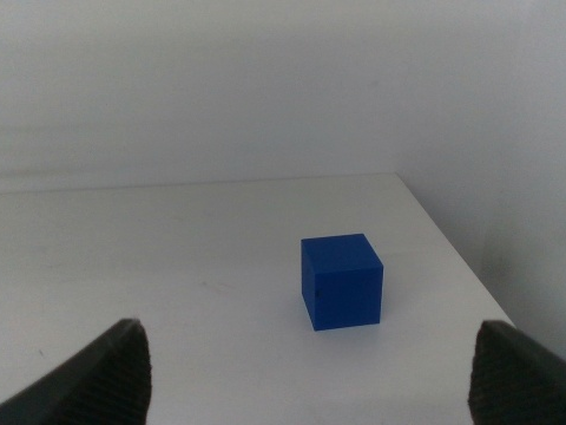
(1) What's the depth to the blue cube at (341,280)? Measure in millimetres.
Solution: Estimated at 380 millimetres.
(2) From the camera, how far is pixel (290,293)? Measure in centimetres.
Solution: It's roughly 44.6 centimetres from the lens.
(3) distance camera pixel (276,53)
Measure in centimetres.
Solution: I'd say 60.0 centimetres.
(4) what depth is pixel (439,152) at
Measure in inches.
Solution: It's 26.7 inches away.
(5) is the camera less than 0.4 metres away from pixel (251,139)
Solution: no
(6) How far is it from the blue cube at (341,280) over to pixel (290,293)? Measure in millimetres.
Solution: ~78 millimetres
